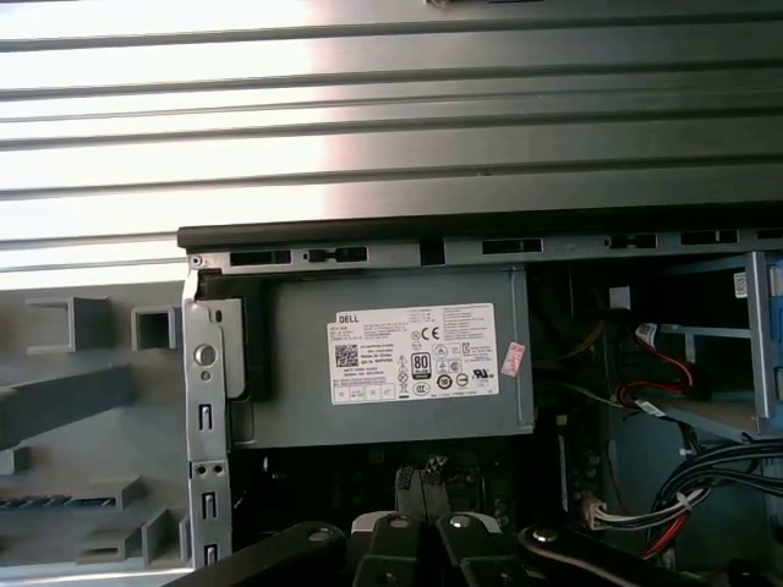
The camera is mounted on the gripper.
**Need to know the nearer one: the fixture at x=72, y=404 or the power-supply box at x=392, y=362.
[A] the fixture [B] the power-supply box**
B

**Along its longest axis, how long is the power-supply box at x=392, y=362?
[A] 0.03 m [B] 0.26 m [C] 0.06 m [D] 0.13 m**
D

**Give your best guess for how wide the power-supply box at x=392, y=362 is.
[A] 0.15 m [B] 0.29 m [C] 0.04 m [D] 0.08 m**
D

